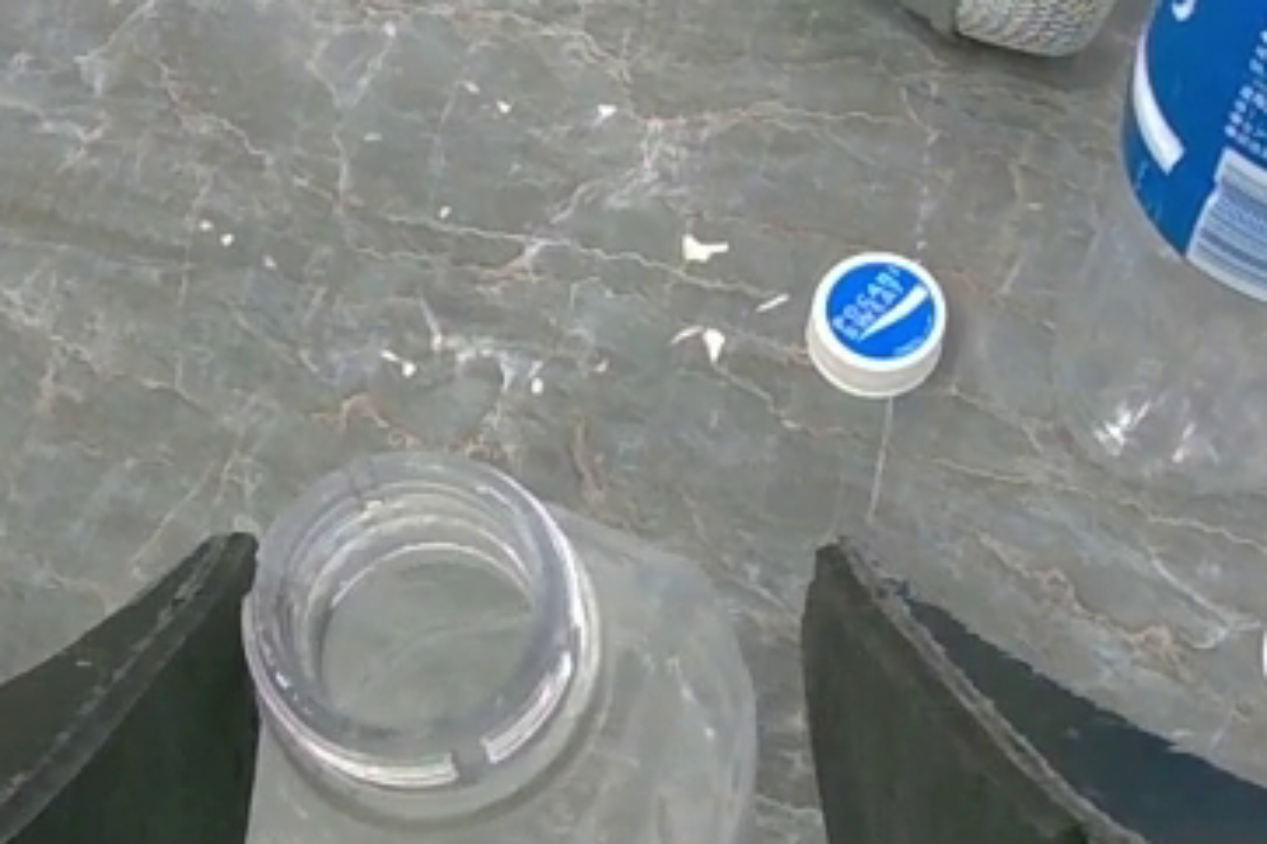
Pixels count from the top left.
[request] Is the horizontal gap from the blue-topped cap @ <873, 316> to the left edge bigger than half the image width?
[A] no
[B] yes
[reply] B
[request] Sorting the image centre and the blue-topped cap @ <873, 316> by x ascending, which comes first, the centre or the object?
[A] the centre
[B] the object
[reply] A
